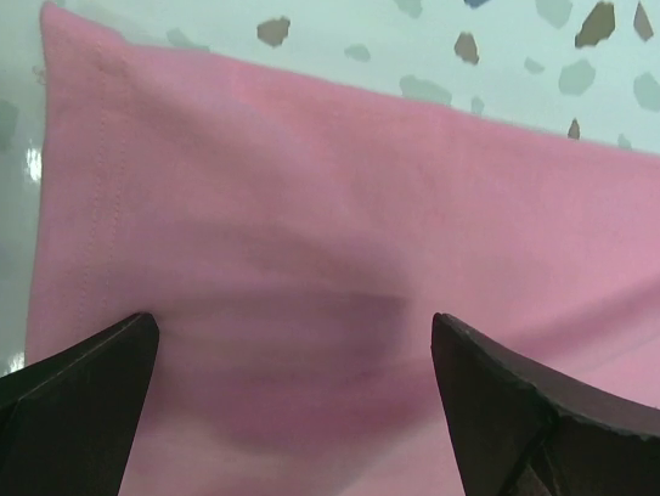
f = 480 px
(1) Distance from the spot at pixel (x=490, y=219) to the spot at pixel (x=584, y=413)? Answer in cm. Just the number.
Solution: 10.8
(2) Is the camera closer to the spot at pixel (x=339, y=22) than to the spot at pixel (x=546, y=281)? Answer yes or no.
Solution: Yes.
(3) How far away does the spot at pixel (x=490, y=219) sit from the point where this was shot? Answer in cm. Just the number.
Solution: 17.3
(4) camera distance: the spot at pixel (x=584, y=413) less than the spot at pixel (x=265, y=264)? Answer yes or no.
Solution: Yes.
